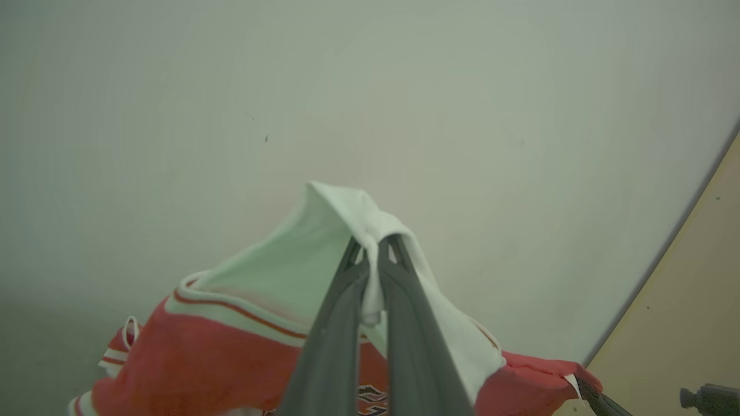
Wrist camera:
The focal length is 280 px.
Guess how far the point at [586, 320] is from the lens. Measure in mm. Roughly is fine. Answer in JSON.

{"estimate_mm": 975}

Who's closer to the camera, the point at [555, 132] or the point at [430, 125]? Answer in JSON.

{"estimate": "point at [430, 125]"}

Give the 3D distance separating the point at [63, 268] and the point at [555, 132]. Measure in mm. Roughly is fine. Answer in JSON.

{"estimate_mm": 931}

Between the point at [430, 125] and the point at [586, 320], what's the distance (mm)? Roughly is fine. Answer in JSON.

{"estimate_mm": 969}

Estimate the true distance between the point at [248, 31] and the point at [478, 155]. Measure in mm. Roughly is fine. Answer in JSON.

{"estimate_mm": 462}

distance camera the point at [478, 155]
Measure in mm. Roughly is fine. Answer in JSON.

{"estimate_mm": 582}

